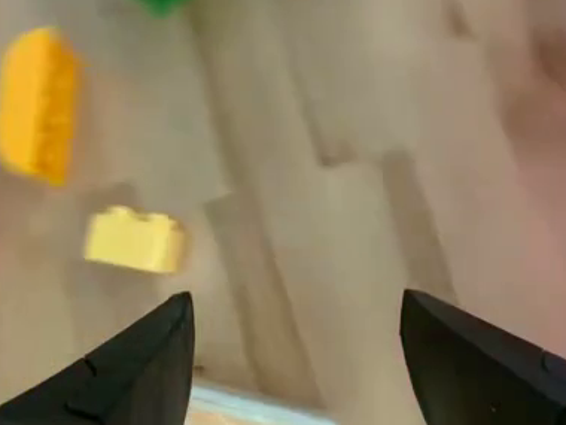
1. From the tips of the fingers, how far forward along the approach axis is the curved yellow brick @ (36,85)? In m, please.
0.12
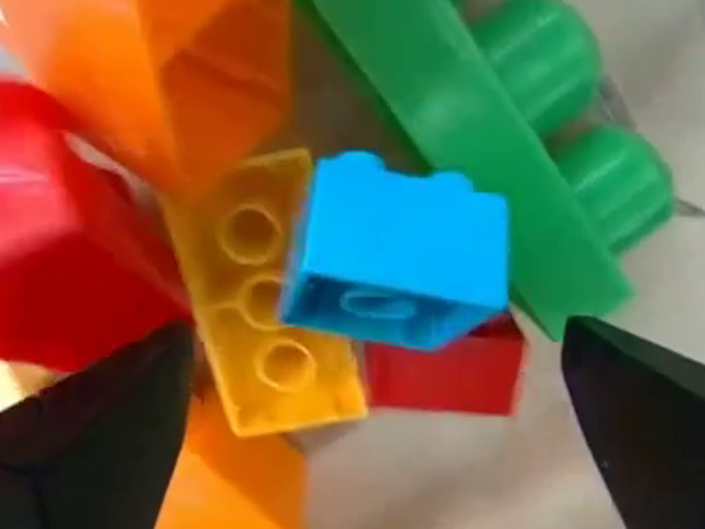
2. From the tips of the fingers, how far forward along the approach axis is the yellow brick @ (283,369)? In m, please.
0.01
